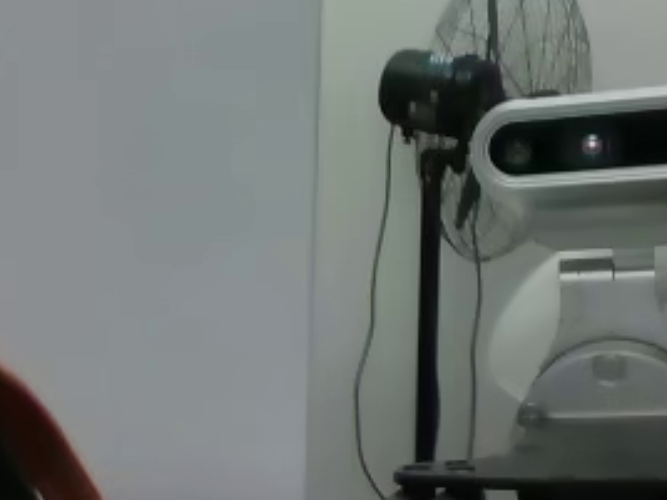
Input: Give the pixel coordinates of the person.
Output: I'd need a view that shows the person, and this one doesn't.
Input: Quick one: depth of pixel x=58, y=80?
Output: 2.8ft.
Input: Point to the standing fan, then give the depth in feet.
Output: x=506, y=55, 9.1ft
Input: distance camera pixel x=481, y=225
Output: 9.8ft.
